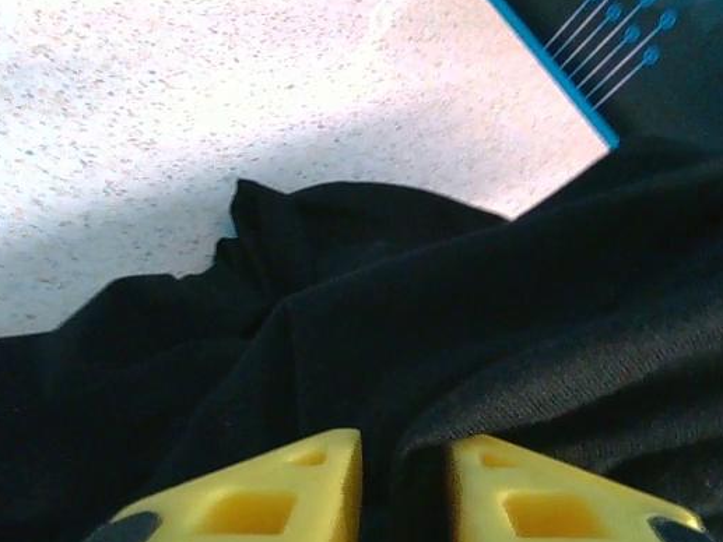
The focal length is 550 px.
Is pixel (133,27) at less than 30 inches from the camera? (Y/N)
Y.
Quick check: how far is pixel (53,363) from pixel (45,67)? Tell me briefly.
~8.5 inches
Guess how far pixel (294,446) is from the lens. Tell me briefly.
3.3 inches from the camera.
